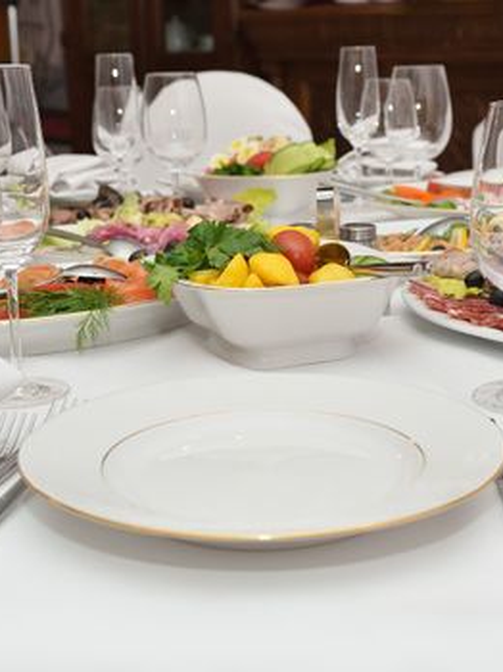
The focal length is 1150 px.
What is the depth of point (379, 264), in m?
1.214
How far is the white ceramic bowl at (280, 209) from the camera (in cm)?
192.6
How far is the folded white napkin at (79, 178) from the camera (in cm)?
212.3
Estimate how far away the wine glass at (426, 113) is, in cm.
206.6
